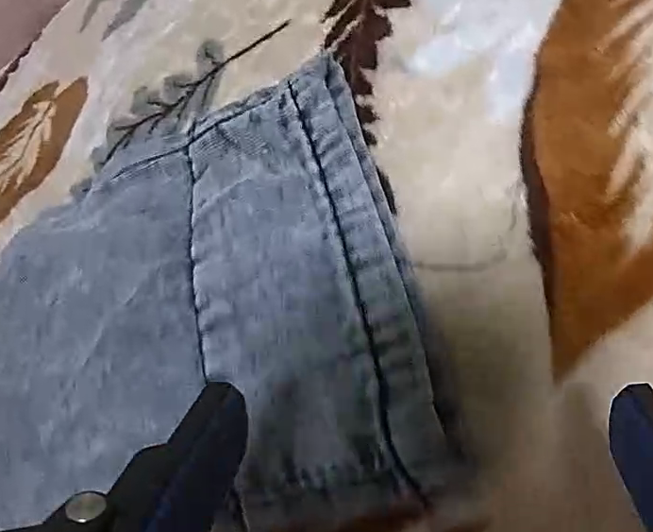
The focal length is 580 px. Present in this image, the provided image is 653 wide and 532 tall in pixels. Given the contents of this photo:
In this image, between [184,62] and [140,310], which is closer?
[140,310]

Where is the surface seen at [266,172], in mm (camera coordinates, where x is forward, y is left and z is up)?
(205, 22, 33)

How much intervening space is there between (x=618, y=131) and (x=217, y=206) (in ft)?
0.449

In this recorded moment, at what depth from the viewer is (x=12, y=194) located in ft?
1.096

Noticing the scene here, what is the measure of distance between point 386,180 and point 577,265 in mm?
72

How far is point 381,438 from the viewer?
0.485 feet

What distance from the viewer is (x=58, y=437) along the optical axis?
175mm

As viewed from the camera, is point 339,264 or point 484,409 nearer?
point 484,409

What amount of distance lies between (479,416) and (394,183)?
83 mm

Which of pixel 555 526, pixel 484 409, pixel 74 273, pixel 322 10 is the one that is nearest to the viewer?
pixel 555 526

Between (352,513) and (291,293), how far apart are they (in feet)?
0.221

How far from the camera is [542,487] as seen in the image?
0.444 ft

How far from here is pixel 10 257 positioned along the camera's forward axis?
0.244 meters

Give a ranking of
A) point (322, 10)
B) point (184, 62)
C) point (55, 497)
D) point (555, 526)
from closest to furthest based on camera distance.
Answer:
point (555, 526)
point (55, 497)
point (322, 10)
point (184, 62)

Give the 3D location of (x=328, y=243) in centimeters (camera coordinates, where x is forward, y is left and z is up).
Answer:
(18.2, -0.1, 0.7)

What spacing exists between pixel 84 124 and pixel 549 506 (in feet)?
1.011

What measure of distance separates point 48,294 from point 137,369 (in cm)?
6.4

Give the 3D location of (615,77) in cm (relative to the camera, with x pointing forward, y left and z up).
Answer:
(16.1, -9.1, 6.0)

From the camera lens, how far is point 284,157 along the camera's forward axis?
0.207m

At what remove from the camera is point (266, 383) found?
0.163 meters

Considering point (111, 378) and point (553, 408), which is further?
point (111, 378)

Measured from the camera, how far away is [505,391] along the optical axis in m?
0.150

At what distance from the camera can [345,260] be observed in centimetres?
17.8
